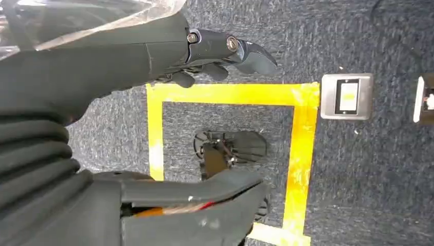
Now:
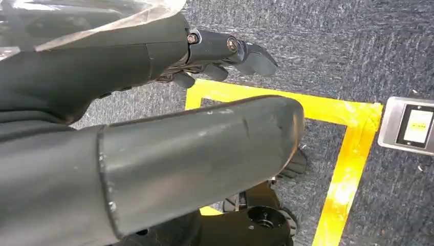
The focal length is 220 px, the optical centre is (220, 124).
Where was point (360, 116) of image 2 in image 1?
[303, 95]
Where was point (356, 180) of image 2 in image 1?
[310, 153]
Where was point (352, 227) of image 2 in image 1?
[313, 195]
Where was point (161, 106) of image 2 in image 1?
[124, 115]
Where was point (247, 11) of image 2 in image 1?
[192, 15]
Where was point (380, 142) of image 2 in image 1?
[323, 115]
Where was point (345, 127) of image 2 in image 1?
[293, 107]
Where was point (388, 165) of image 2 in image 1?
[332, 134]
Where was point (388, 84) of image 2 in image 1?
[320, 65]
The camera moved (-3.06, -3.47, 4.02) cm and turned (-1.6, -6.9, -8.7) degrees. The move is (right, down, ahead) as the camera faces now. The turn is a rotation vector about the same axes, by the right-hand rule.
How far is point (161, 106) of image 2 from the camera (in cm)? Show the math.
Same point in image 1: (124, 115)
Lens distortion: small
Without the rotation = (124, 115) rotated by (1.6, 6.9, 8.7) degrees = (157, 97)
Parallax in y = 97 - 106 = -9 px, too small to triangulate
Depth ≈ 81.6 cm
